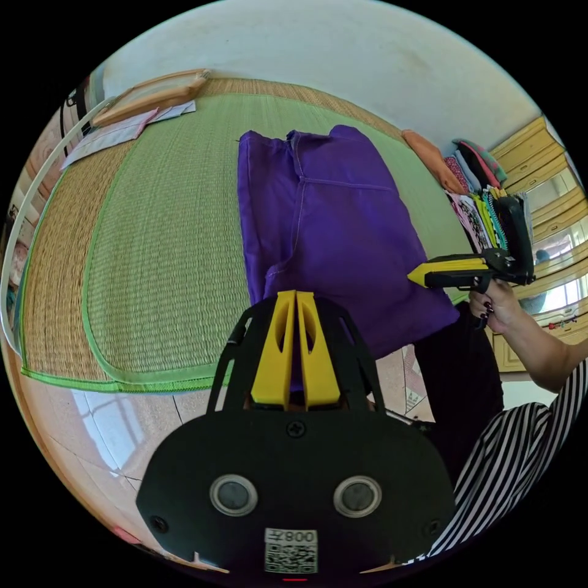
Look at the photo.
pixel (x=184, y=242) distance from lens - 27.5 cm
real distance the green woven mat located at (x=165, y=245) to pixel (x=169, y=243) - 0.8 cm
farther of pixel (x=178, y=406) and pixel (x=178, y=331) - pixel (x=178, y=406)
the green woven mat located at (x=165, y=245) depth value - 26.2 cm
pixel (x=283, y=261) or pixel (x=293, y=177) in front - pixel (x=283, y=261)
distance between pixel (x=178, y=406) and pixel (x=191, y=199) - 119.4 cm
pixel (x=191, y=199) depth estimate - 29.5 cm
